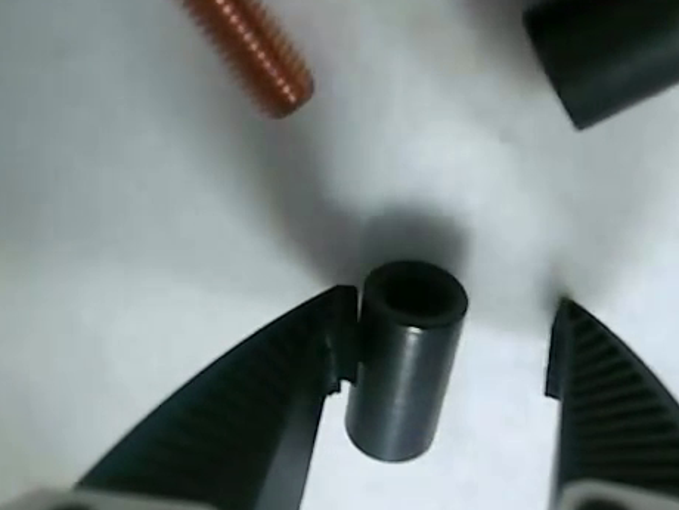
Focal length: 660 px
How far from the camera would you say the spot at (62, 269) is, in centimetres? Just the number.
13.0
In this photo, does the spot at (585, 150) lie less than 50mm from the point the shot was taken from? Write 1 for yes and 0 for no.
0
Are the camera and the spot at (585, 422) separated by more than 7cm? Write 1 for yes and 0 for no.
1
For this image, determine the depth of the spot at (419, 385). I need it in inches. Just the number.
4.5
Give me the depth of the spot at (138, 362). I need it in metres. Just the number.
0.141
